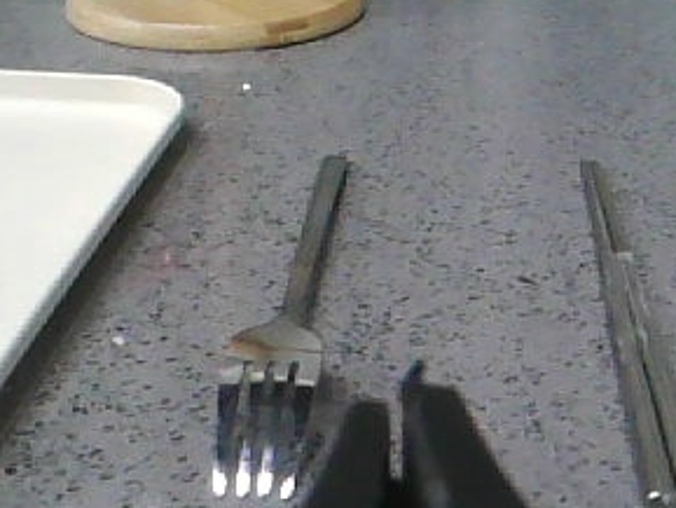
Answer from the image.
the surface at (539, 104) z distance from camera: 47.1 cm
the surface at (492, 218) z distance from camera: 37.7 cm
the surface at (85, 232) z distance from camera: 34.0 cm
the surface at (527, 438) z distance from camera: 27.5 cm
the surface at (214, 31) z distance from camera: 52.9 cm
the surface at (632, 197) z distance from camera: 39.1 cm
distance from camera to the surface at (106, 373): 30.2 cm
